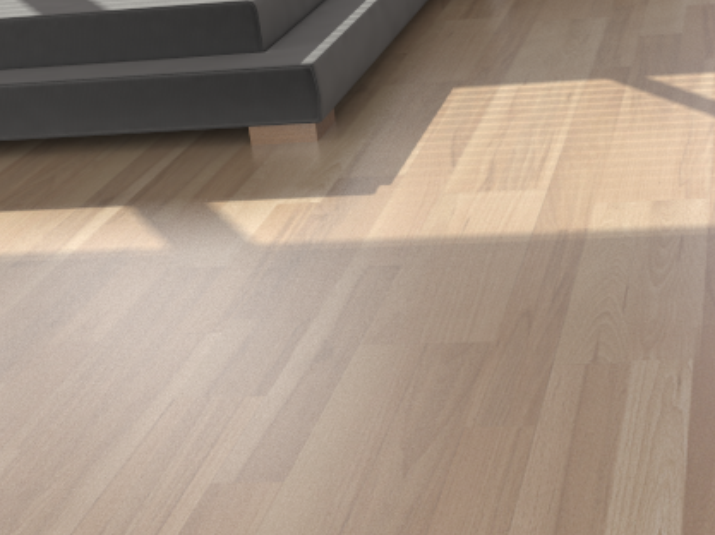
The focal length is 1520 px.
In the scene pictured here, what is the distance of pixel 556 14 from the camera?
4358 mm

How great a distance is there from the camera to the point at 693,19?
409 centimetres

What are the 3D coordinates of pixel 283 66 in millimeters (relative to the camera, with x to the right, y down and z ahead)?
(-165, -451, 3398)

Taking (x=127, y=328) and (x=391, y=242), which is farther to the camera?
(x=391, y=242)

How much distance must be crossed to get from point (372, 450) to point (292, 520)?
7.2 inches

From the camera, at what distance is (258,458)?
83.0 inches

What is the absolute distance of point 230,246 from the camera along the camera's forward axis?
290cm

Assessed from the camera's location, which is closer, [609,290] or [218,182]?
[609,290]

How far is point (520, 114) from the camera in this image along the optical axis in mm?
3462

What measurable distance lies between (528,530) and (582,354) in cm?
48

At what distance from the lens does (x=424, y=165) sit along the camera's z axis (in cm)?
320

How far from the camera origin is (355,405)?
221cm

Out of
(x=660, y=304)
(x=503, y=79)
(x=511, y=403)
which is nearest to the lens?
(x=511, y=403)

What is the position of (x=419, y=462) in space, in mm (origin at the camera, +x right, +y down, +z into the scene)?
(83, 254, 2036)

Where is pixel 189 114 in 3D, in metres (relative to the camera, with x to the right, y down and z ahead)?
(-0.38, -0.35, 3.49)

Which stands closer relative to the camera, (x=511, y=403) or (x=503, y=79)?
(x=511, y=403)

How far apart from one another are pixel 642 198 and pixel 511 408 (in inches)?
33.2

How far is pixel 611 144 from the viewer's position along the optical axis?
316cm

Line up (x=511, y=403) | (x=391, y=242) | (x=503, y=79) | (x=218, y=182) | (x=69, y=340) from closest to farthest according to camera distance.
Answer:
(x=511, y=403)
(x=69, y=340)
(x=391, y=242)
(x=218, y=182)
(x=503, y=79)

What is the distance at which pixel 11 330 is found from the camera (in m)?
2.66

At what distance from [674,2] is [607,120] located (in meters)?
1.14

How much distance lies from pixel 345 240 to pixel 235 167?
0.60m

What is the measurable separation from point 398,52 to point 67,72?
983mm
